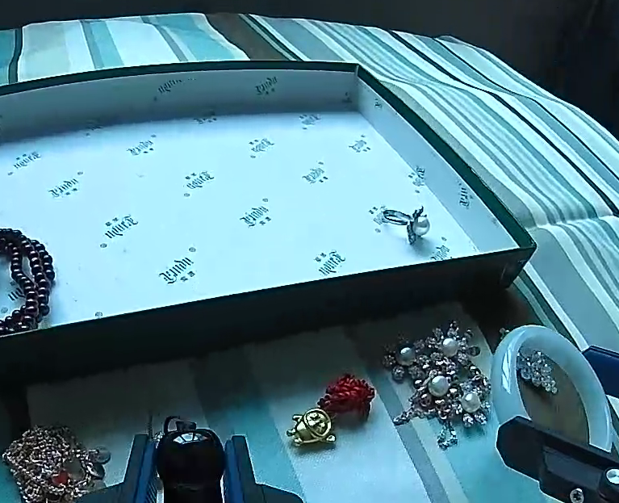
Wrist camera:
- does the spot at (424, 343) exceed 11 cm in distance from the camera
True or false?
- true
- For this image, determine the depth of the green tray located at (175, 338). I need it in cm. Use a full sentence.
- The green tray located at (175, 338) has a depth from the camera of 18.4 cm.
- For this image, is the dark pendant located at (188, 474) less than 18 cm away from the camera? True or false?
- true
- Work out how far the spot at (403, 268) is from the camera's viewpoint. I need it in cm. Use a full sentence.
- From the lens, the spot at (403, 268) is about 21.4 cm away.
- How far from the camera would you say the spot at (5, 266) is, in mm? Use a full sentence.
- In this image, the depth of the spot at (5, 266) is roughly 206 mm.
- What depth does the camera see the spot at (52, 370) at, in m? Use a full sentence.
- The spot at (52, 370) has a depth from the camera of 0.168 m.
